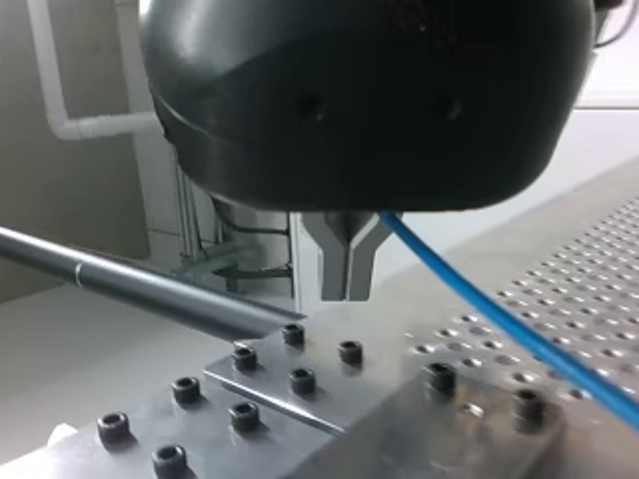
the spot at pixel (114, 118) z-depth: 1.7 metres
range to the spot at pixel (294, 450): 0.2 metres
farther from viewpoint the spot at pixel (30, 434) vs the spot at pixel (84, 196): the spot at pixel (84, 196)
